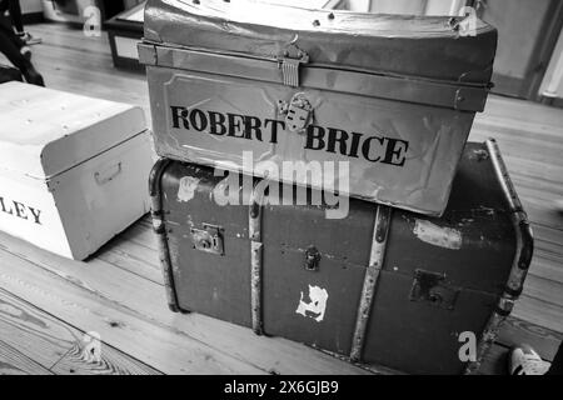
The bigger of the two, the trunk latch at pixel 433,290 or the leather steamer trunk at pixel 349,264, is the leather steamer trunk.
Measured point to point, the trunk latch at pixel 433,290 and the leather steamer trunk at pixel 349,264 are 0.19 m apart.
